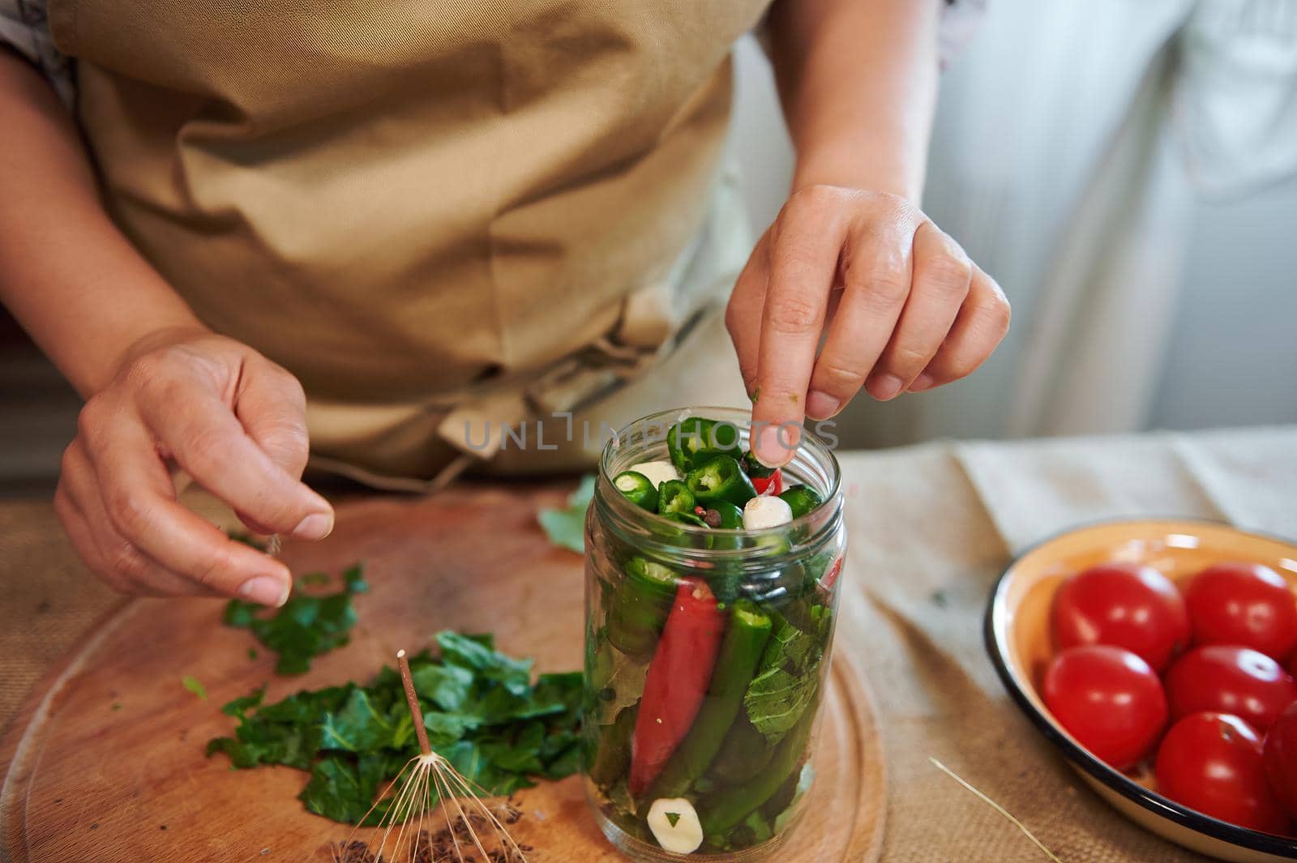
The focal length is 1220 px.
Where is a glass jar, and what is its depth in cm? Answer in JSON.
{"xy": [704, 657], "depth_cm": 38.7}
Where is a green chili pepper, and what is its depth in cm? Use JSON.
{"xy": [717, 701], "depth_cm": 39.0}
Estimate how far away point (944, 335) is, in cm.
41.1
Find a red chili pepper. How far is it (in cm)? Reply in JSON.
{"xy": [674, 679], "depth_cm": 39.1}
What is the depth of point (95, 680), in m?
0.50
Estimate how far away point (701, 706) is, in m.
0.39
